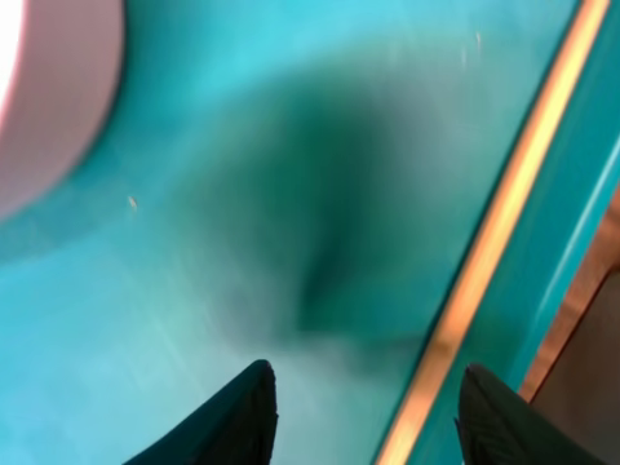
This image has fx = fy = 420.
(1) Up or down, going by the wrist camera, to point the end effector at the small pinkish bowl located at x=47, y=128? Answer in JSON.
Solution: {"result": "up"}
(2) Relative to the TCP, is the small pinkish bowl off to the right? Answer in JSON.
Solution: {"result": false}
